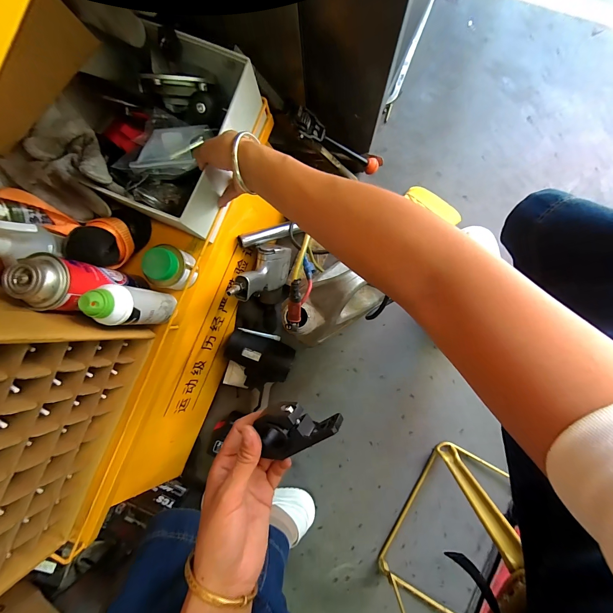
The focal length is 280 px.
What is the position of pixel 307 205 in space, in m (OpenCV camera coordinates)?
(0.001, -0.092, 0.256)

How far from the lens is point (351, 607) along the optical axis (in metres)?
0.664

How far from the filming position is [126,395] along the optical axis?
465mm

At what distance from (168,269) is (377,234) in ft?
1.084

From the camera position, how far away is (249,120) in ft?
1.396

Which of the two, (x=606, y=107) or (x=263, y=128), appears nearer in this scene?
(x=263, y=128)

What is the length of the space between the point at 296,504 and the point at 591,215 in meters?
0.731

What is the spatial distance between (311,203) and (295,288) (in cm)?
14.1

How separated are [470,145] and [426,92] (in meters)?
0.176

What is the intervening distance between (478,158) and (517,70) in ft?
0.785

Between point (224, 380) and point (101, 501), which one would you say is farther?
point (224, 380)

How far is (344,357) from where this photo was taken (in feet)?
2.298

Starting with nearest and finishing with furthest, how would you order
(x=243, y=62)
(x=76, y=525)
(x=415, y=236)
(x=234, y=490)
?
(x=415, y=236) < (x=234, y=490) < (x=243, y=62) < (x=76, y=525)

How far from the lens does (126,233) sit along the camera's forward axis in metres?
0.421

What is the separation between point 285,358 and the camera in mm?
631

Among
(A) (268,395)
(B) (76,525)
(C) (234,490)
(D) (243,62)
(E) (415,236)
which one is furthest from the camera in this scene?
(A) (268,395)

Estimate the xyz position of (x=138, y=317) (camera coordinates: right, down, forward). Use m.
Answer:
(-0.226, 0.014, 0.376)

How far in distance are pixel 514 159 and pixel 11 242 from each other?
98.5 cm

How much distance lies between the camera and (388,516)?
2.195 ft

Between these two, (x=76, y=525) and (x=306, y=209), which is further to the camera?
(x=76, y=525)

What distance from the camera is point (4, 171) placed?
376 millimetres

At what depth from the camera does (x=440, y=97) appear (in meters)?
0.704

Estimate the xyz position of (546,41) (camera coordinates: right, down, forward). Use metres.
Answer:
(0.596, -0.657, 0.694)
